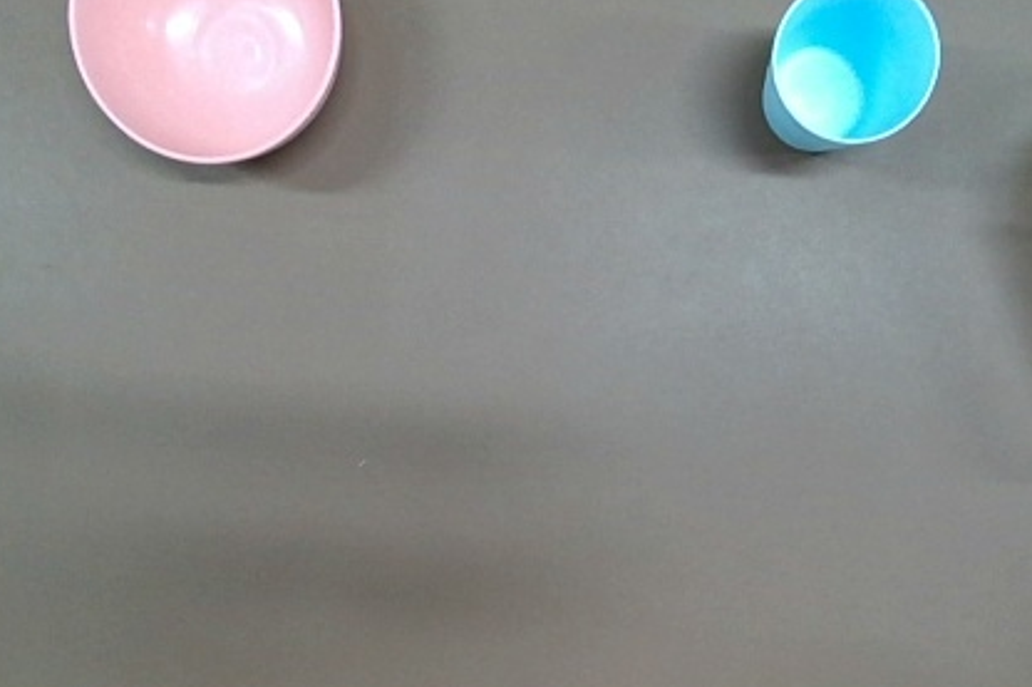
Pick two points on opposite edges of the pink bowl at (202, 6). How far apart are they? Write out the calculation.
Physical size ≈ 13.1 cm
Edges: (70, 19), (338, 19)
Apparent size = 338 - 70 = 268 px
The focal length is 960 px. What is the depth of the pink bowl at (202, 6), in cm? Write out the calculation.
Depth = focal length × physical size / apparent size = 960 × 13.1 / 268 = 46.9 cm
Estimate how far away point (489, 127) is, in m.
0.524
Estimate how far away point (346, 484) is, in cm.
55.1
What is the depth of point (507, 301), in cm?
53.6
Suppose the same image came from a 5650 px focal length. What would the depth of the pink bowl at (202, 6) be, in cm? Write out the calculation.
Depth = focal length × physical size / apparent size = 5650 × 13.1 / 268 = 276.2 cm
